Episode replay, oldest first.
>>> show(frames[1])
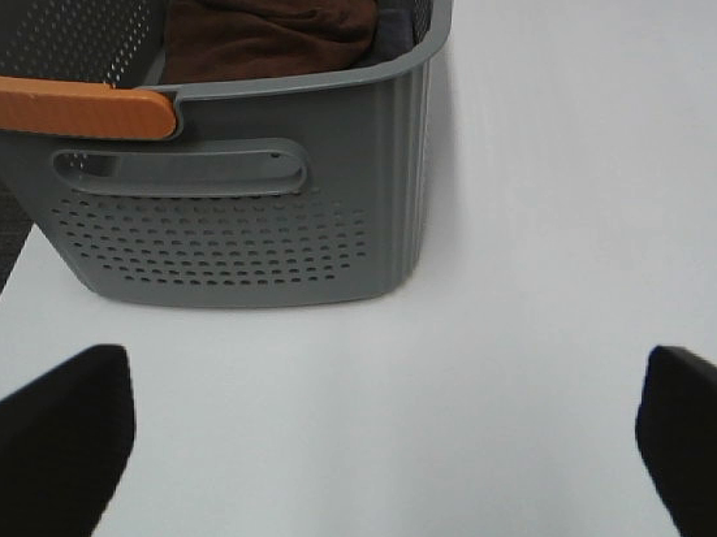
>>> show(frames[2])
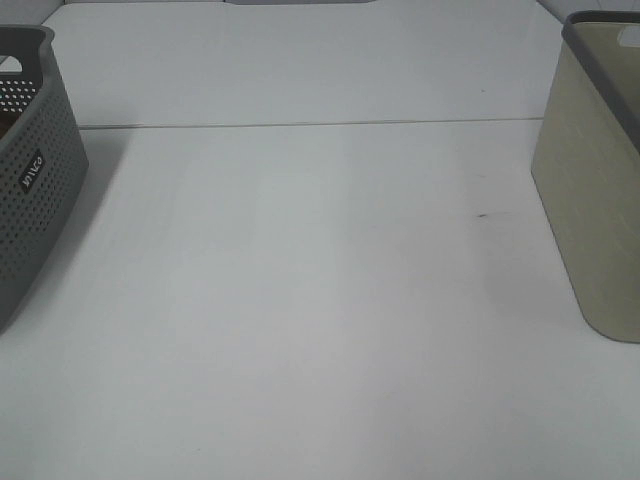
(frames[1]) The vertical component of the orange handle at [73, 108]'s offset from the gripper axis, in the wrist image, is 23 mm up.
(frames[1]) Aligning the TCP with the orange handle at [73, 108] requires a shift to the left.
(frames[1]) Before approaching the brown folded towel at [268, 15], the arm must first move 89 mm left and 43 mm up.
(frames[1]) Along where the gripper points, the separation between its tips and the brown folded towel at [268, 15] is 435 mm.
